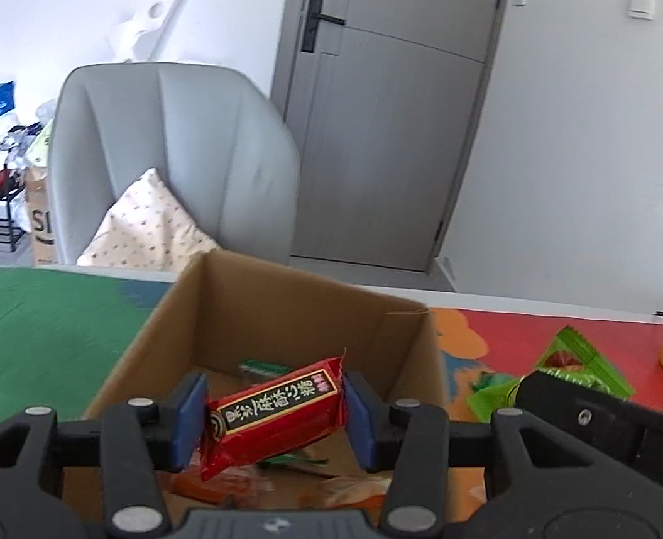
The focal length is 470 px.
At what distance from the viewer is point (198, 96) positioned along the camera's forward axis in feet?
2.54

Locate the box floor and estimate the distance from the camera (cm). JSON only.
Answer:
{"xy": [269, 480], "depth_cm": 25.1}

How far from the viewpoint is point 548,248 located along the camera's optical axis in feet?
4.43

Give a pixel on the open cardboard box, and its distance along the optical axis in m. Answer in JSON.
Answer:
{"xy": [282, 304], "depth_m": 0.296}

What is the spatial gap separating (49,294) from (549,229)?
1369mm

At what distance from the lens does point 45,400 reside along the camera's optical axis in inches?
10.46

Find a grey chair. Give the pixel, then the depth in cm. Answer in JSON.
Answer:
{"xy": [175, 165], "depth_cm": 78.2}

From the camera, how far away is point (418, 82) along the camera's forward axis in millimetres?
1727

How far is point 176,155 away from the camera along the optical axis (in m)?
0.78

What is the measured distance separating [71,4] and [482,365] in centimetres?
179.2

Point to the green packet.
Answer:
(565, 373)

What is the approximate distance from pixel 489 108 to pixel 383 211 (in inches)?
24.90

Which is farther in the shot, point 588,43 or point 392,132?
point 392,132

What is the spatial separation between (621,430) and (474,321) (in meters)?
0.40

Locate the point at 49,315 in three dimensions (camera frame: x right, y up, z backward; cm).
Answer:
(-23.5, -3.9, -33.9)

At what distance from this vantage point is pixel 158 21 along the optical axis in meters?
1.38

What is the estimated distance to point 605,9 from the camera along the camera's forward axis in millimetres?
1044

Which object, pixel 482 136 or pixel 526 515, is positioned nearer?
pixel 526 515

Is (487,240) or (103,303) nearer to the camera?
(103,303)

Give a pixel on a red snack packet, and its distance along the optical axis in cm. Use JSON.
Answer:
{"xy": [273, 420], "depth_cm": 12.9}

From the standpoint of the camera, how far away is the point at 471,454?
0.10 meters

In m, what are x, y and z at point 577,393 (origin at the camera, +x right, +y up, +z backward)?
(0.071, -0.034, -0.116)
